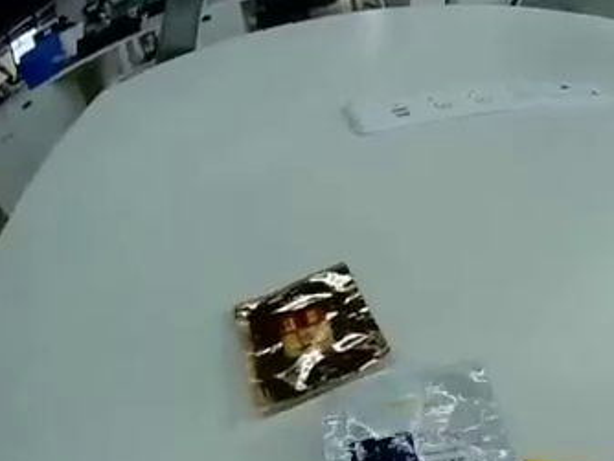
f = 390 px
Operator: How far away from the viewer does the white power strip at (477,103) sit?
A. 17 centimetres
B. 33 centimetres
Robot: B
Operator: Is the separation between the round white desk at (592,256) and the camera under 7 centimetres?
A. No
B. Yes
Robot: A
Operator: What distance separates the spot at pixel (508,140) from the camera?
A. 13 centimetres
B. 27 centimetres
Robot: B
Operator: Quick one: depth of the gold foil sachet at (307,335)?
A. 18 centimetres
B. 38 centimetres
C. 81 centimetres
Robot: A
Operator: distance camera the spot at pixel (423,386)
A. 5 centimetres
B. 12 centimetres
C. 8 centimetres
Robot: B
Operator: Estimate how far the gold foil sachet at (307,335) lies from the white power strip at (477,103) in the physical scene.
A. 27 centimetres
B. 8 centimetres
C. 15 centimetres
D. 51 centimetres
Robot: A
